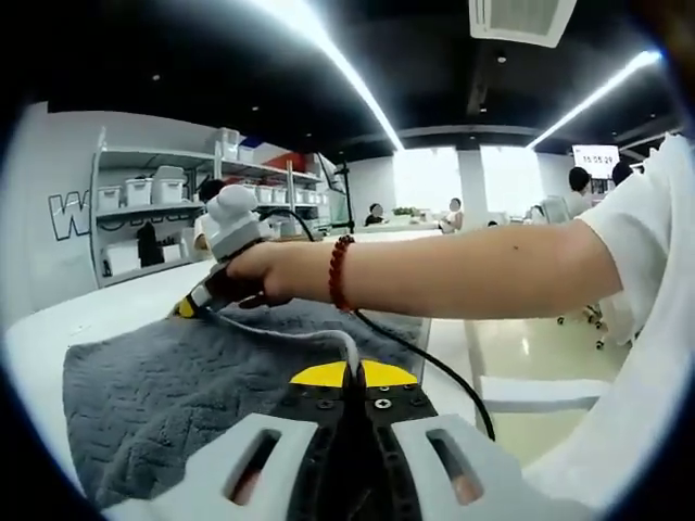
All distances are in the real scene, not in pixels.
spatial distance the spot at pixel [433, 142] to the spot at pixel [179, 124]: 488.1 cm.
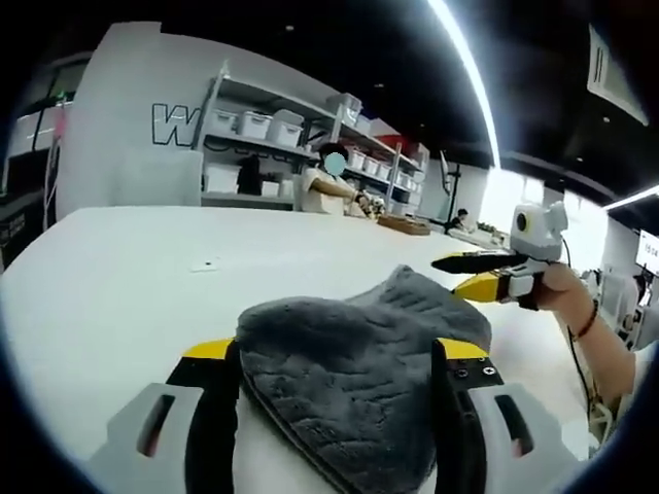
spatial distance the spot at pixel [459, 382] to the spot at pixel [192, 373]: 10.9 cm.
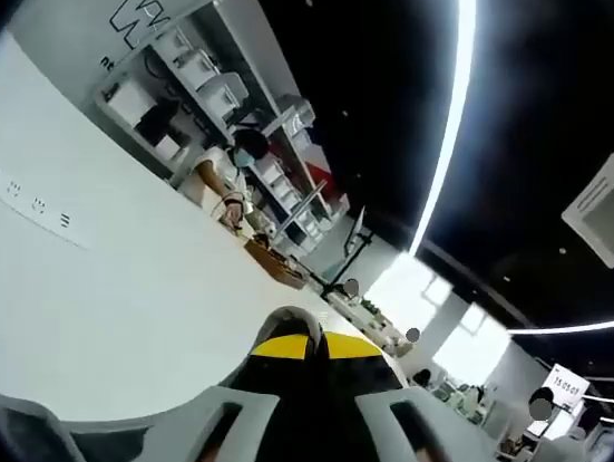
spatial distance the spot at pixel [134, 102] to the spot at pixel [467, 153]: 316.1 cm.
